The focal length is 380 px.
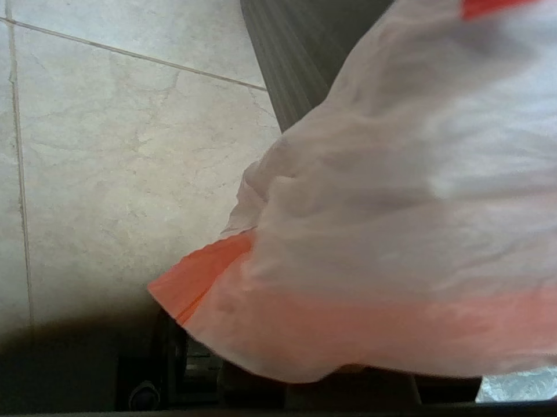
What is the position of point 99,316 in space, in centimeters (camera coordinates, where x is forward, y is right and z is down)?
(50.4, -24.0, 14.5)

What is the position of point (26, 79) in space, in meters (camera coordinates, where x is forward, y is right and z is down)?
(0.296, -0.196, -0.101)

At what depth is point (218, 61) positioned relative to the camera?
31.3cm

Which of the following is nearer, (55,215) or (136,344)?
(55,215)

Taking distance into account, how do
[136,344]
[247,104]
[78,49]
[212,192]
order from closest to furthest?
1. [78,49]
2. [247,104]
3. [212,192]
4. [136,344]

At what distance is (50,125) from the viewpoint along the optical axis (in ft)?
1.061

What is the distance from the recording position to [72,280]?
451 mm

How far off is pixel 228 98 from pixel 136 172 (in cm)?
11.7

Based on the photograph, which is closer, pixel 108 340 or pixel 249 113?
pixel 249 113

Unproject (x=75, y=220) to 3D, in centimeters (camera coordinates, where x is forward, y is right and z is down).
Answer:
(39.4, -21.1, 1.3)

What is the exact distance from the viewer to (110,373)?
1.332 feet

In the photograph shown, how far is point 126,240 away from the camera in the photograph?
1.394 feet

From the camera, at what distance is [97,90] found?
31.0 cm

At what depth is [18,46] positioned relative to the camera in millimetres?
280

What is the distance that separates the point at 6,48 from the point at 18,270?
0.255 meters

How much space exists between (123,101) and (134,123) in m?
0.022

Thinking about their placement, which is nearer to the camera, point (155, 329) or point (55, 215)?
point (55, 215)

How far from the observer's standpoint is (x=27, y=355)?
445 millimetres

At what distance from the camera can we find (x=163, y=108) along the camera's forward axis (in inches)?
13.04

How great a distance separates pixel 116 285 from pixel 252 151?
249mm

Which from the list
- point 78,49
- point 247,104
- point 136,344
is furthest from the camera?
point 136,344

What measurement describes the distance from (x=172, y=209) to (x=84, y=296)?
0.181 m
